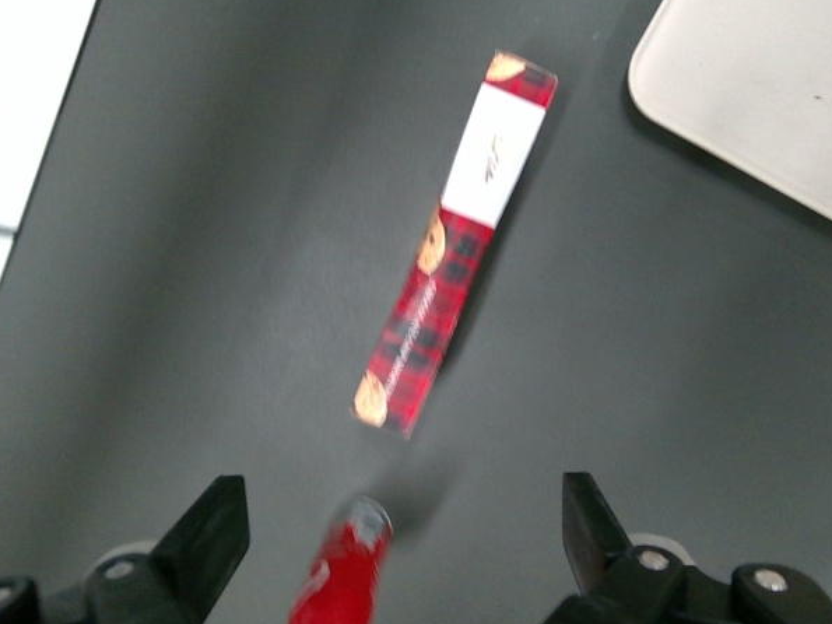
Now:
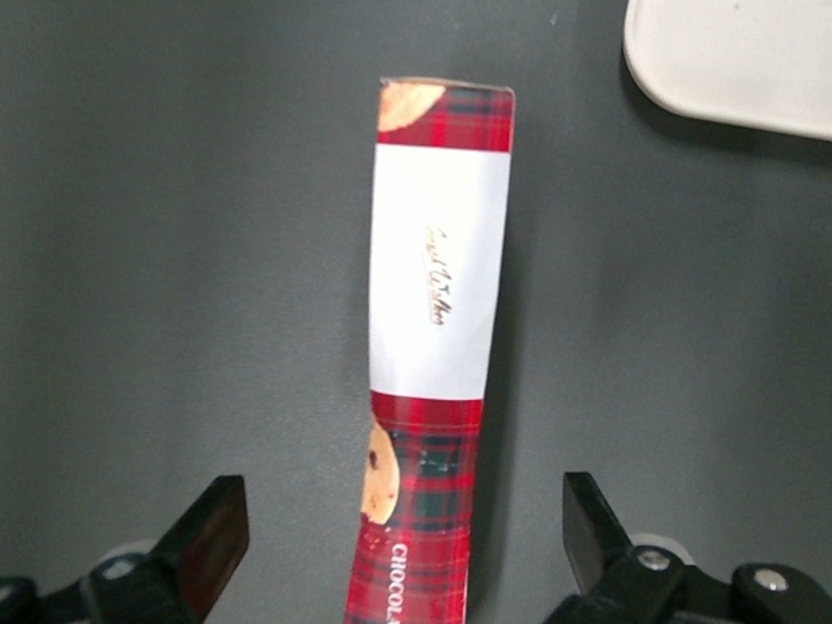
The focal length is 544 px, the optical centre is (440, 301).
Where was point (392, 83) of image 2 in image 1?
[500, 53]
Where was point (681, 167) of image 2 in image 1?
[639, 150]
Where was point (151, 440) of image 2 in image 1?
[273, 217]
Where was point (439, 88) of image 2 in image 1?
[522, 64]
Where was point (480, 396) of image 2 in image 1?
[492, 227]
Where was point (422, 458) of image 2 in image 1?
[457, 245]
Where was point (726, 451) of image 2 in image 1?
[609, 322]
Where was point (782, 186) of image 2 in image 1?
[691, 179]
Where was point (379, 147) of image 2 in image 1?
[483, 85]
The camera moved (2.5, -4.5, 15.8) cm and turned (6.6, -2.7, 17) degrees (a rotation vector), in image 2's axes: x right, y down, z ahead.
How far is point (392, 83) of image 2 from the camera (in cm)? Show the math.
In image 1: (500, 53)
Lens distortion: small
With the camera's turn undone = (500, 53) rotated by (-6.6, 2.7, -17) degrees = (459, 114)
Disparity in x = 459 - 392 = 67 px
Pixels from centre = 459 - 440 = 19 px
Depth = (focal length × move right - pixels from centre × move ahead) / disparity = (544 × 2.5 - 19 × 15.8) / 67 = (1360 - 300.2) / 67 = 1059.8 / 67 = 15.8 cm
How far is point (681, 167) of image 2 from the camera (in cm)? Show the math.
In image 1: (639, 150)
Lens distortion: small
With the camera's turn undone = (639, 150) rotated by (-6.6, 2.7, -17) degrees = (618, 159)
Disparity in x = 618 - 681 = -63 px
Pixels from centre = 618 - 440 = 178 px
Depth = (focal length × move right - pixels from centre × move ahead) / disparity = (544 × 2.5 - 178 × 15.8) / (-63) = (1360 - 2812.4) / (-63) = -1452.4 / (-63) = 23.1 cm
